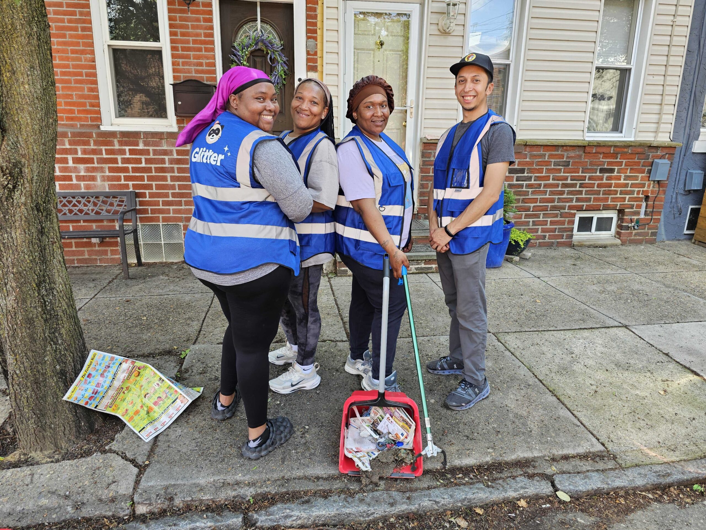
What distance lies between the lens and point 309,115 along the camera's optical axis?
2.44 m

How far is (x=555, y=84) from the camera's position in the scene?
234 inches

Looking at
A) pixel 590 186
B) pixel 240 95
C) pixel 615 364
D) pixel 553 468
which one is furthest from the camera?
pixel 590 186

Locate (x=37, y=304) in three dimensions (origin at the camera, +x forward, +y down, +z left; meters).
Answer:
(2.26, 0.20, 1.56)

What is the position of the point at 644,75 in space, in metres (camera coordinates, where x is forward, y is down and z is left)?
(6.10, -2.53, -3.89)

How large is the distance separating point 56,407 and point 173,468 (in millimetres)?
700

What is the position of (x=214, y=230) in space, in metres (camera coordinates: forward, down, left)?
(2.01, -0.15, 0.61)

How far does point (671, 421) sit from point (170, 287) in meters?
4.51

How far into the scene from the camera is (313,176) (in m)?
2.37

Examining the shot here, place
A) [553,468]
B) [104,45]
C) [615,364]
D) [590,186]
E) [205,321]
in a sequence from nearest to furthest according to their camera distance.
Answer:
[553,468] < [615,364] < [205,321] < [104,45] < [590,186]

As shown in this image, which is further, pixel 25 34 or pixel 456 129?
pixel 456 129

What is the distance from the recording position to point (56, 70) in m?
5.07

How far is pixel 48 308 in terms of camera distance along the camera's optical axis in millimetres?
2305

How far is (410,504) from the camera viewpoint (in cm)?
218

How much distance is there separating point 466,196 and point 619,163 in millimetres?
4868

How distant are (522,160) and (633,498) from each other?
4672 mm

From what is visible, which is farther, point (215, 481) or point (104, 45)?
point (104, 45)

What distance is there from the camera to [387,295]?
2.28 metres

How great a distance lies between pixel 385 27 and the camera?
18.5ft

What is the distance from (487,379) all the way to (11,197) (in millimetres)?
2922

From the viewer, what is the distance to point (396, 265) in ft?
7.92

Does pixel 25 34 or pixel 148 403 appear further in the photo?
pixel 148 403

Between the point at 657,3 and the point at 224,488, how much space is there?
7367 millimetres
